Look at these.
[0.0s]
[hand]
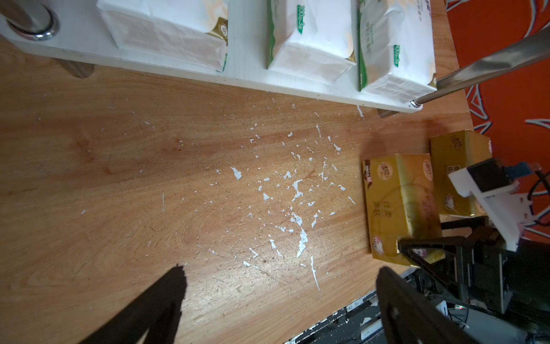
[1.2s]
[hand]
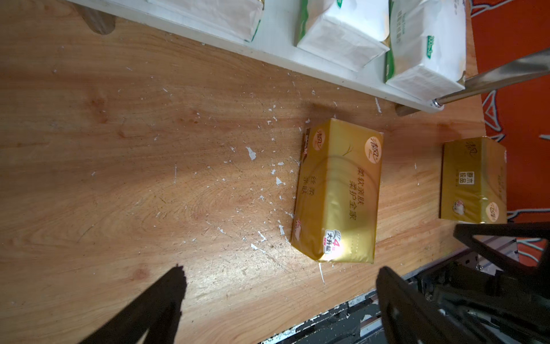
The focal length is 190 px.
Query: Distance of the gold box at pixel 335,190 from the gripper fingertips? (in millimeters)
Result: 145 millimeters
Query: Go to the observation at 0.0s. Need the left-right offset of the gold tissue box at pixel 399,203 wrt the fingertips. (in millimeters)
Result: right: 181 millimeters
